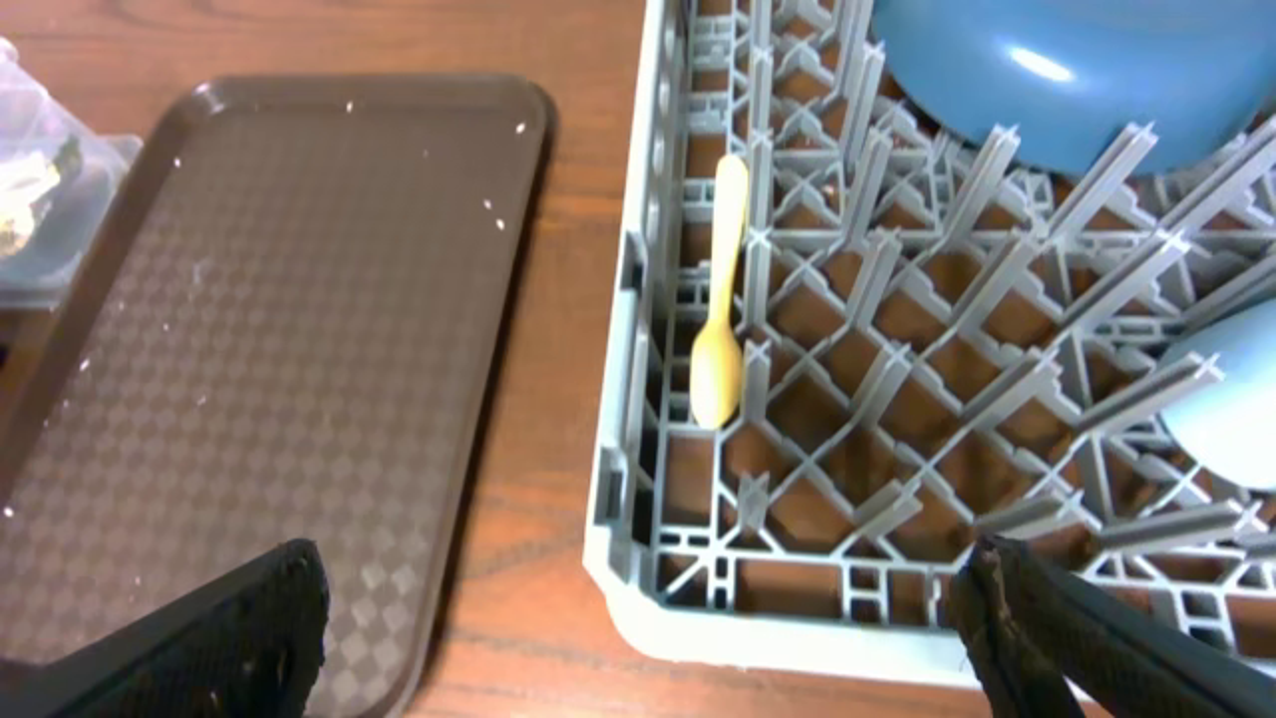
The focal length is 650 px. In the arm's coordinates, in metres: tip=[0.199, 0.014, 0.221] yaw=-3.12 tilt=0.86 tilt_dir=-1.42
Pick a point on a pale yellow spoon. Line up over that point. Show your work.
Pale yellow spoon: at (714, 350)
Where the gripper would land: (703, 627)
Gap right in the picture ≈ 0.011 m
Gap up in the picture ≈ 0.127 m
Picture right, in the arm's axes = (cos(yaw), sin(yaw)) = (cos(-3.12), sin(-3.12)) = (-1.000, -0.022)
Picture up, in the arm's axes = (-sin(yaw), cos(yaw)) = (0.022, -1.000)
Move = gap right × picture right + gap up × picture up = 0.011 × (-1.000, -0.022) + 0.127 × (0.022, -1.000) = (-0.008, -0.127) m
New position = tip + move = (0.199, 0.014) + (-0.008, -0.127) = (0.191, -0.113) m
Length of the move = √((-0.008)² + (-0.127)²) = 0.127 m
Already lined up (within 0.02 m)? 0.127 ≥ 0.02, so no
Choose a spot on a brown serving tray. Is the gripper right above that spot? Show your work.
Brown serving tray: at (246, 409)
Where the gripper would land: (703, 627)
Gap right in the picture ≈ -0.266 m
Gap up in the picture ≈ 0.118 m
Picture right, in the arm's axes = (cos(yaw), sin(yaw)) = (cos(-3.12), sin(-3.12)) = (-1.000, -0.022)
Picture up, in the arm's axes = (-sin(yaw), cos(yaw)) = (0.022, -1.000)
Move = gap right × picture right + gap up × picture up = -0.266 × (-1.000, -0.022) + 0.118 × (0.022, -1.000) = (0.269, -0.112) m
New position = tip + move = (0.199, 0.014) + (0.269, -0.112) = (0.468, -0.098) m
Length of the move = √(0.269² + (-0.112)²) = 0.291 m
Lined up (within 0.02 m)? 0.291 ≥ 0.02, so no
